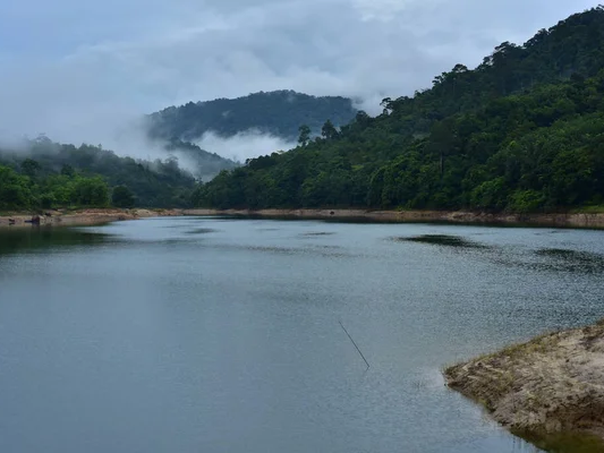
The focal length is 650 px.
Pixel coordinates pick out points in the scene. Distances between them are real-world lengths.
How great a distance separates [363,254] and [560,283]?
20644 mm

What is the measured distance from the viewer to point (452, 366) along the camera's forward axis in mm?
19698

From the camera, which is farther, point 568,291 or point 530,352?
point 568,291

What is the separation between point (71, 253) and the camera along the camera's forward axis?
2290 inches

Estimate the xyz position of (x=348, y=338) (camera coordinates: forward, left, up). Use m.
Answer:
(24.13, -1.74, -4.17)

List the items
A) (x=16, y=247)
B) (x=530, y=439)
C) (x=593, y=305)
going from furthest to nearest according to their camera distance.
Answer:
(x=16, y=247)
(x=593, y=305)
(x=530, y=439)

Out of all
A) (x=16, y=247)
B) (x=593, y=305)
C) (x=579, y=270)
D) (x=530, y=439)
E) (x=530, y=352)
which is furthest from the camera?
(x=16, y=247)

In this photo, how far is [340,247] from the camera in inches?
2386

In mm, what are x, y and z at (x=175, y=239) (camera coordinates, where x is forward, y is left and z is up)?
(77060, 15115, -1555)

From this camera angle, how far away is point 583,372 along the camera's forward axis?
15595mm

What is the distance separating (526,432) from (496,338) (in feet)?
29.1

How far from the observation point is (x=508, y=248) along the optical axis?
5418cm

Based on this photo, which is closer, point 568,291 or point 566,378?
point 566,378

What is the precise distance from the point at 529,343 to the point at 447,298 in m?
12.8

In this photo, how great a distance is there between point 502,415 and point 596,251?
122 feet

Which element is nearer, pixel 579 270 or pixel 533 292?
pixel 533 292

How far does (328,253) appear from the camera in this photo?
181 feet

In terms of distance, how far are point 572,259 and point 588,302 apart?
16238mm

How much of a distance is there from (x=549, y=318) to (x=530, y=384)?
11345 mm

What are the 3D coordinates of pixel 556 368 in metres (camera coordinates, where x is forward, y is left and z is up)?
(16.29, -6.45, -3.60)

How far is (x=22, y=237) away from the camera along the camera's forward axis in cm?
7940

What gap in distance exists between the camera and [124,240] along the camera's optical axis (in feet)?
247

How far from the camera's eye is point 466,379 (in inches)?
707
